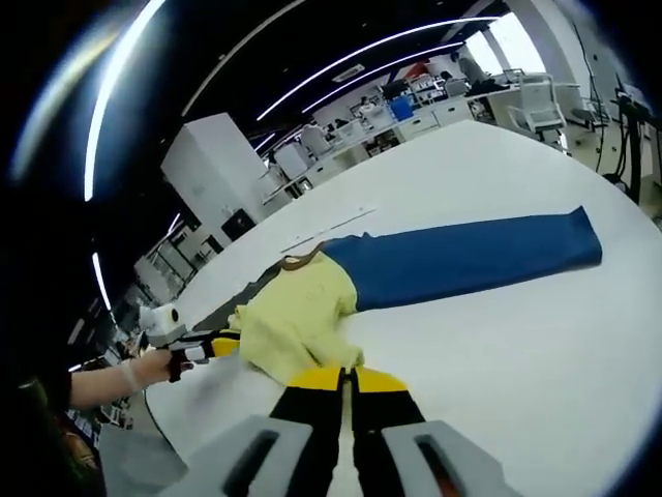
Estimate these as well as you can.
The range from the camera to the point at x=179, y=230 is 457.1 centimeters.
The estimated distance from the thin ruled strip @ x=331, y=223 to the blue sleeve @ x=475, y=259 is 38.5 centimeters.
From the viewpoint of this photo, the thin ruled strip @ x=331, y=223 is 53.8 centimeters away.
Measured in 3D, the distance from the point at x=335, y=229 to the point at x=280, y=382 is 35.7 centimeters.
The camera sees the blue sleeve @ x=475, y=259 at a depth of 21.0 centimeters.
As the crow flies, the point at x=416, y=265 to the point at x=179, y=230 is 628.8 centimeters.
